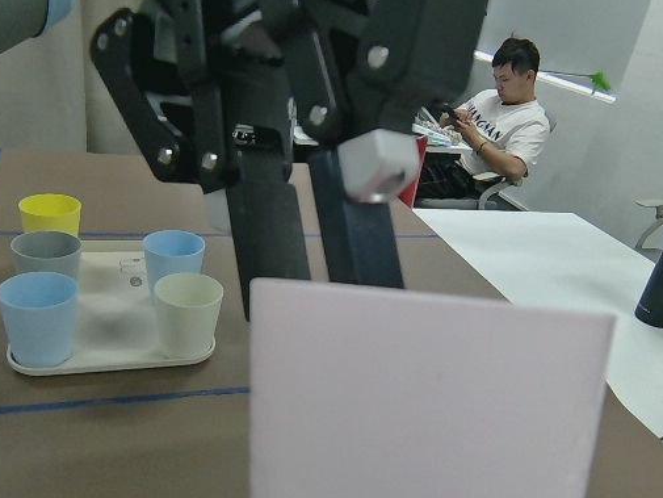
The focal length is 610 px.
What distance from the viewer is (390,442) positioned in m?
0.13

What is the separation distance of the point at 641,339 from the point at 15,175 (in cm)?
120.9

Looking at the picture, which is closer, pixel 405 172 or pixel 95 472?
pixel 405 172

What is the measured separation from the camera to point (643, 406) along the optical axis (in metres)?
0.95

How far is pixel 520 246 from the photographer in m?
1.48

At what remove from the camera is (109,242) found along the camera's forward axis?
3.047 ft

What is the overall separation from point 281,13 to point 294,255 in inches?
3.80

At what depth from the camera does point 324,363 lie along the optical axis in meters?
0.13

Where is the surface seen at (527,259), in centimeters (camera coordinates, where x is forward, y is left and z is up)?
(141.2, -45.7, -2.5)

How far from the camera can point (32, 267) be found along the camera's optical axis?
0.69 metres

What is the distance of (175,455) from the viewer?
570 mm

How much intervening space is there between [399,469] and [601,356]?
4.9 cm

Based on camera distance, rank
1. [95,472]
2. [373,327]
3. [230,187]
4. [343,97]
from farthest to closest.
[95,472]
[230,187]
[343,97]
[373,327]

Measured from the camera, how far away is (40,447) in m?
0.55

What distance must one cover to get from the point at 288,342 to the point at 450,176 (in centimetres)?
262.6

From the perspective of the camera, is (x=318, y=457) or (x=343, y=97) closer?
(x=318, y=457)

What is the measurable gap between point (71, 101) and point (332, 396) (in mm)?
1813

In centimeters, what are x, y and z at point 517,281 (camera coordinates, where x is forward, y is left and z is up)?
(129.1, -39.8, -7.0)

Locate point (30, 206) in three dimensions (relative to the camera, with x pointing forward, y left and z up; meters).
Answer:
(0.830, 0.408, 0.057)

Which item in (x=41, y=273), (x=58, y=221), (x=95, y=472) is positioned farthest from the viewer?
(x=58, y=221)

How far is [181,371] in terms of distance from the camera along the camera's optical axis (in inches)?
27.09

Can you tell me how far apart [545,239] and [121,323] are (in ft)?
3.74

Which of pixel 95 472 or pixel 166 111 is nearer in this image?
pixel 166 111
